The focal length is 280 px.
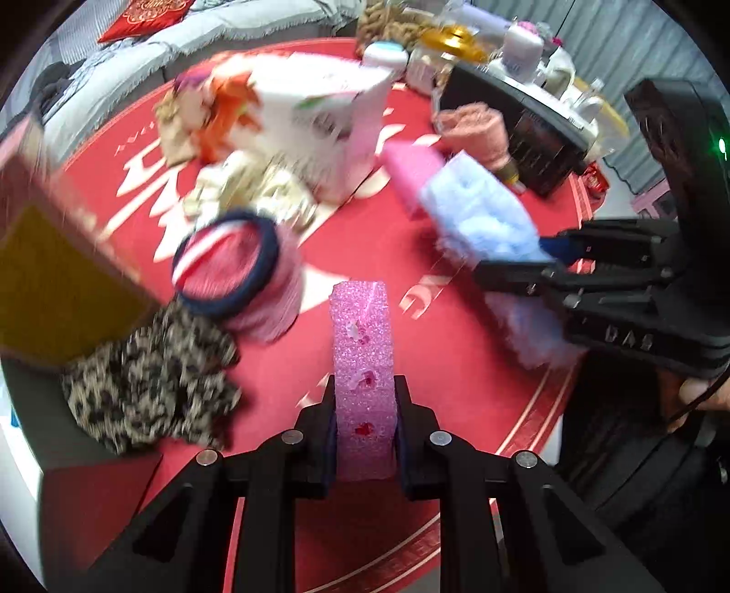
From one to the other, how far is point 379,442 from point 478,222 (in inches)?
4.81

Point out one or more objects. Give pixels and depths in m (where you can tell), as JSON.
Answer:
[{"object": "pink foam block", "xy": [363, 351], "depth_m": 0.090}, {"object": "blue cloth", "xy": [479, 215], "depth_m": 0.142}, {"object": "red mat", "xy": [402, 256], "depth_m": 0.197}, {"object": "leopard-print cloth", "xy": [151, 388]}]

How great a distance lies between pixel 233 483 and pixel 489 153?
0.279 metres

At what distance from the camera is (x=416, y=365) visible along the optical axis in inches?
6.76

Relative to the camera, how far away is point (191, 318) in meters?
0.129

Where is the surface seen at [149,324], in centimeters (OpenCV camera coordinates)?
(-13.6, 0.7, 13.6)

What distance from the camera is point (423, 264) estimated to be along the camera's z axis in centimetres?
19.7

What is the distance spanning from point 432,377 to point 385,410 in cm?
9.1

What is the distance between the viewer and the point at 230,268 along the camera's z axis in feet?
0.387

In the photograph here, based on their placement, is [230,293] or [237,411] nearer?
[230,293]

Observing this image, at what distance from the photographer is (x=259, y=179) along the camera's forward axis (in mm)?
159

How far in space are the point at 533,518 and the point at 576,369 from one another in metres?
0.203

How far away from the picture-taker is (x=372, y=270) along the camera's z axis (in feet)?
0.620

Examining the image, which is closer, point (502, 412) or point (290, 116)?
point (290, 116)

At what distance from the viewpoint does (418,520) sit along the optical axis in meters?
0.138

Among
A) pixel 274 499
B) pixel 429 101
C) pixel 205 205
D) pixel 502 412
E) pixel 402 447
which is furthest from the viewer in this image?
pixel 429 101

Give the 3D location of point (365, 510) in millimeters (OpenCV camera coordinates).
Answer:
(-2, 117, 138)

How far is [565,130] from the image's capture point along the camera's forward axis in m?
0.179
